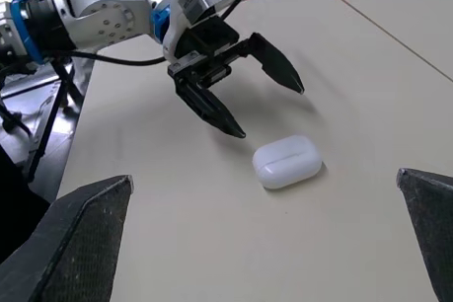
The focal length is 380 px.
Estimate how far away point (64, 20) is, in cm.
35.0
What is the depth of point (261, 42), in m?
0.369
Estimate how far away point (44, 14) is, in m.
0.349
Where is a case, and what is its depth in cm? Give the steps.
Pixel: (287, 162)
Endpoints: (255, 173), (317, 150)
Apparent size = sqrt((317 - 255)^2 + (173 - 150)^2) = 66 px
Physical size ≈ 5.4 cm
Distance from the camera = focal length * physical size / apparent size = 380 * 5.4 / 66 = 31.1 cm
